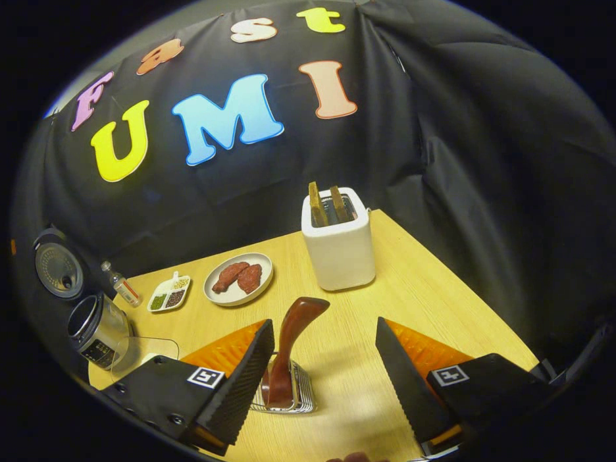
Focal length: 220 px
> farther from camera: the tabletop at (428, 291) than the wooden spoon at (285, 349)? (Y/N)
Y
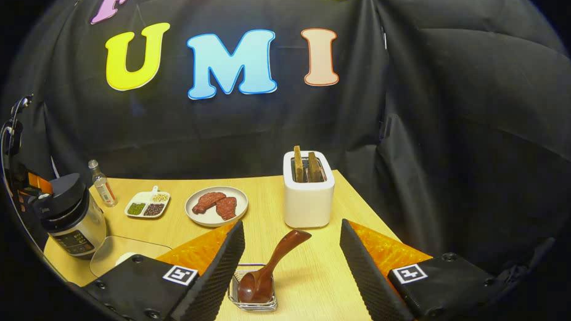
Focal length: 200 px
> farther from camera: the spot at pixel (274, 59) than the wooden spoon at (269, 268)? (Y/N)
Y
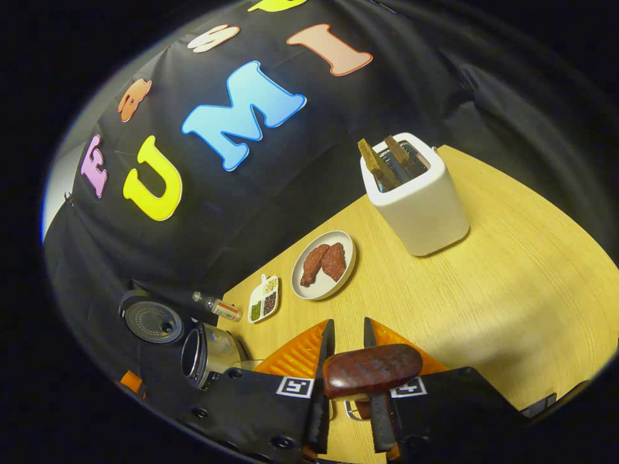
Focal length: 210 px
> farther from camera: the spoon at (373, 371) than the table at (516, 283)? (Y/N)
N
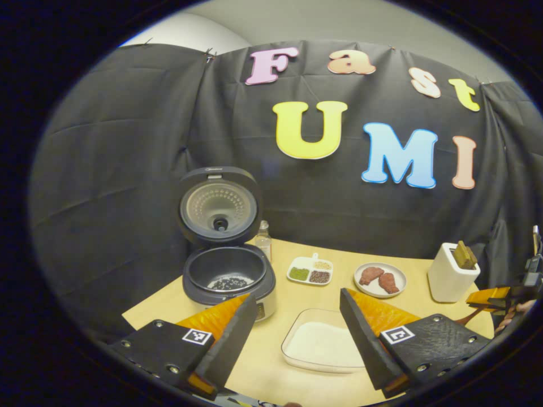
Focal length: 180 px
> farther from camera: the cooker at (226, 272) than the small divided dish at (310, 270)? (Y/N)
N
